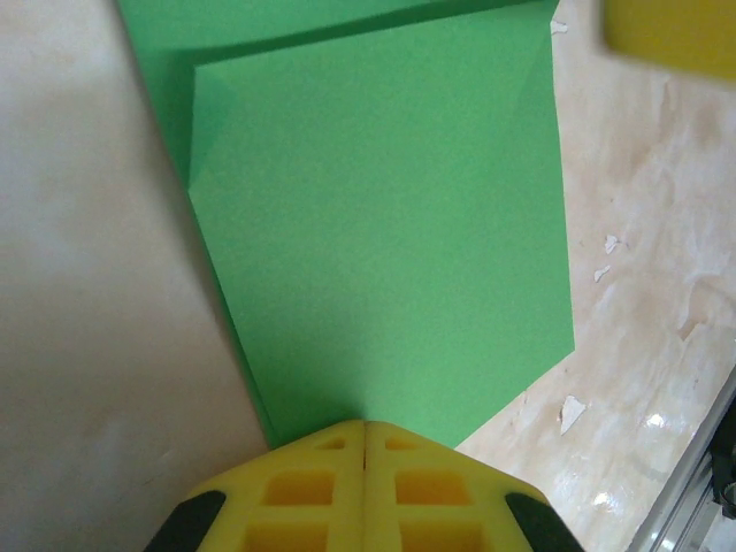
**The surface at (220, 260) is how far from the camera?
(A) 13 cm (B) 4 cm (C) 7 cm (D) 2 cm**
C

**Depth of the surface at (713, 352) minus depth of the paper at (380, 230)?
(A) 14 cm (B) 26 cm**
A

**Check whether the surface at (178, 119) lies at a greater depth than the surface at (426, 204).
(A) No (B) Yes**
A

